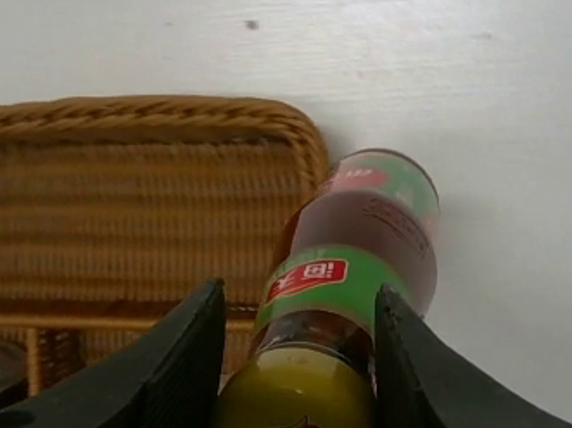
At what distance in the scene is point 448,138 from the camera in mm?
410

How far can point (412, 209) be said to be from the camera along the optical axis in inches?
8.67

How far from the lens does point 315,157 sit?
366mm

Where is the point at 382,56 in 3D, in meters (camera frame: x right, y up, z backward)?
(0.060, 0.097, -0.414)

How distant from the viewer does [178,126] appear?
391 millimetres

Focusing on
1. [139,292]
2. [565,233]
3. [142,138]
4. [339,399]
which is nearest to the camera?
[339,399]

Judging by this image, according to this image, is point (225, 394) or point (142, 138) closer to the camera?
point (225, 394)

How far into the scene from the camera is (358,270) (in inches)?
6.53

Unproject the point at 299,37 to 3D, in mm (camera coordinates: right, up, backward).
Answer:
(9, 111, -424)

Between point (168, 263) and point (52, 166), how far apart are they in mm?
102

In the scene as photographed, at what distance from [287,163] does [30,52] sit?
19.4 cm

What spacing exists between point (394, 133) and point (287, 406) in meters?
0.317

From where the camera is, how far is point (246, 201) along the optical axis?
0.436 m

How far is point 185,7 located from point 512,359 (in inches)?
11.99

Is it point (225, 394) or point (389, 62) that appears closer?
point (225, 394)

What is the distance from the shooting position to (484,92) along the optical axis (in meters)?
0.402

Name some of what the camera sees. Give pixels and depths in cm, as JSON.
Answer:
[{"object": "tray", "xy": [87, 140], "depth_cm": 44.2}, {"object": "bottle", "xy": [325, 344], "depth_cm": 13.1}]

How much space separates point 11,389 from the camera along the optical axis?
1.427 feet
